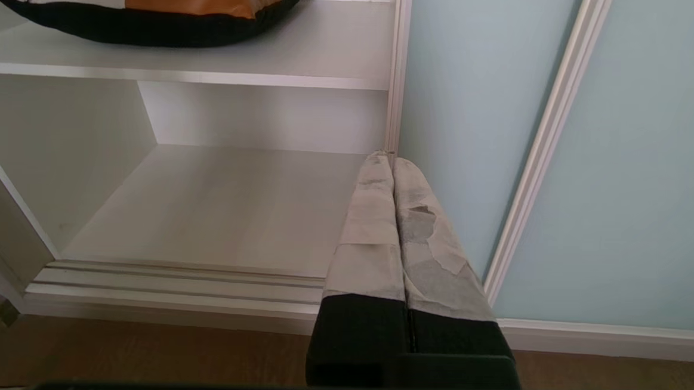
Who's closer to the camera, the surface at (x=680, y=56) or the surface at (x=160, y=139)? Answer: Of the surface at (x=680, y=56) and the surface at (x=160, y=139), the shallower in depth is the surface at (x=680, y=56).
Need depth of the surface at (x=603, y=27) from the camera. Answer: The scene depth at the surface at (x=603, y=27) is 39 centimeters.
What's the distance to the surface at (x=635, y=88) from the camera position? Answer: The surface at (x=635, y=88) has a depth from the camera of 42 centimeters.
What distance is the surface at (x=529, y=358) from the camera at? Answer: In camera coordinates, the surface at (x=529, y=358) has a depth of 71 centimeters.
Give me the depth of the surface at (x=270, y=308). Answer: As far as I can tell, the surface at (x=270, y=308) is 74 centimeters from the camera.
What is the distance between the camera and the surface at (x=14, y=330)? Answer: Relative to the camera, the surface at (x=14, y=330) sits at a depth of 76 centimeters.
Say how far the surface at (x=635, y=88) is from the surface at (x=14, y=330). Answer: The estimated distance from the surface at (x=14, y=330) to the surface at (x=635, y=88) is 109 centimeters.
